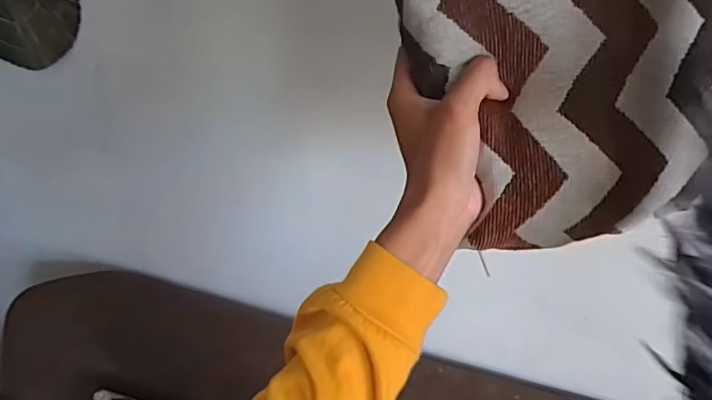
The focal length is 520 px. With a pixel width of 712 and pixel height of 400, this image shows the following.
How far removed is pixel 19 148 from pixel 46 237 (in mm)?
311

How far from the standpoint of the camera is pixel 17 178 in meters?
1.261

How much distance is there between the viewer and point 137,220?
159.7cm

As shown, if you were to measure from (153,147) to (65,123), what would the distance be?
234mm

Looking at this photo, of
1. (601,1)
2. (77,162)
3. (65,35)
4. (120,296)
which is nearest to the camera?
(601,1)

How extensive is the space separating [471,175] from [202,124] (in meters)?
1.237

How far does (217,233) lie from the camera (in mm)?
1668

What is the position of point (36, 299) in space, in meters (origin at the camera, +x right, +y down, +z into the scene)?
(-0.667, 0.205, 1.204)

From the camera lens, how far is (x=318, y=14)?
1057 mm

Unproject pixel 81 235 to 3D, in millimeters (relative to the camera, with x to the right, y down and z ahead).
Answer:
(-735, 90, 1516)

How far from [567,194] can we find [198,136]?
1289 mm

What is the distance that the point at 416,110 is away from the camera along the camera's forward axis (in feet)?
1.134

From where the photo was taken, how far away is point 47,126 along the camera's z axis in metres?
1.238

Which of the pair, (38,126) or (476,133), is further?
(38,126)

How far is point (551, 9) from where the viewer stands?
29.7cm

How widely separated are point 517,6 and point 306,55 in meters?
0.868

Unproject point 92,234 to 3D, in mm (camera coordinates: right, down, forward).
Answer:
(-715, 88, 1533)

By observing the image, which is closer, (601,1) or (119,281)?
(601,1)

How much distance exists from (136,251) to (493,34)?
1598 mm

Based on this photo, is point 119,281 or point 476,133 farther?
point 119,281

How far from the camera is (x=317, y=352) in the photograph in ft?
1.091

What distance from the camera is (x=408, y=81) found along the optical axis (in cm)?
35.6

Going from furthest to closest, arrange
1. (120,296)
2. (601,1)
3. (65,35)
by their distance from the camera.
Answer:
(120,296) → (65,35) → (601,1)
